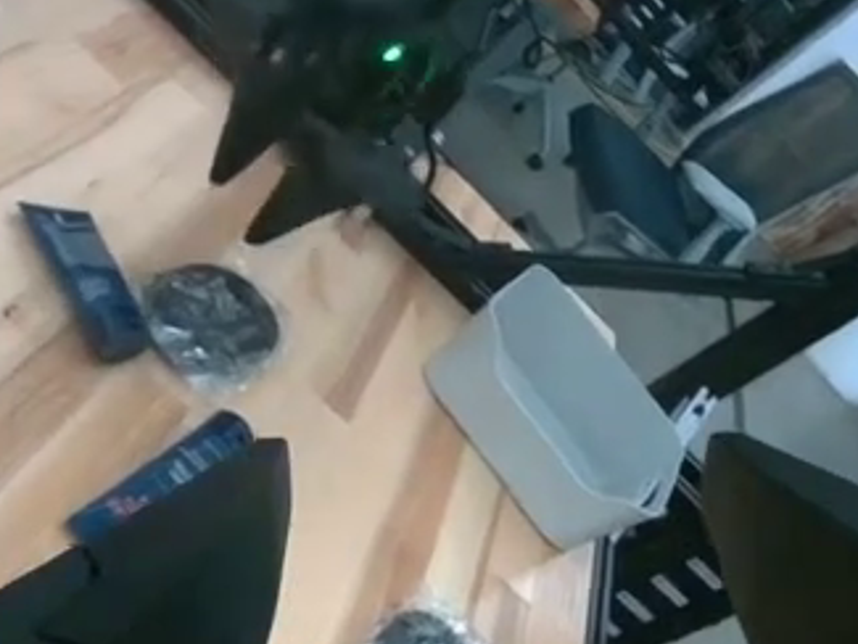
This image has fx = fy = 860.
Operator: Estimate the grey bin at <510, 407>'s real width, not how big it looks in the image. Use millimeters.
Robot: I'd estimate 186 millimeters.
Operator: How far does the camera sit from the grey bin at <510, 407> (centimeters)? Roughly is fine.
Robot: 61 centimeters or so.
